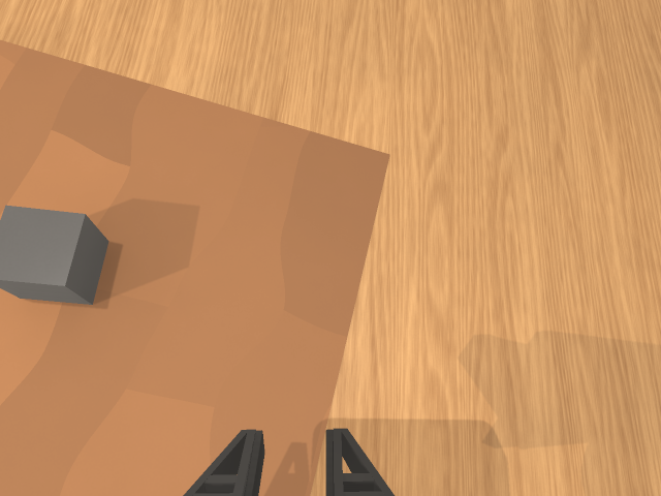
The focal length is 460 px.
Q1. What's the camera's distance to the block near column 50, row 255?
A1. Approximately 6.4 inches.

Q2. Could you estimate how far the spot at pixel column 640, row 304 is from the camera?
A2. Approximately 8.6 inches.

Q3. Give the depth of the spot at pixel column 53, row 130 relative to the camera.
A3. Approximately 8.3 inches.

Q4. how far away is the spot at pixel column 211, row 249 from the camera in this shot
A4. Approximately 7.9 inches.

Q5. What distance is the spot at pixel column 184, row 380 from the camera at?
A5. Approximately 7.1 inches.

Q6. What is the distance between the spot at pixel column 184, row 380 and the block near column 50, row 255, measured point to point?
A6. Approximately 2.6 inches.

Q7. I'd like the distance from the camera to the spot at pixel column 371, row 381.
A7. Approximately 7.5 inches.

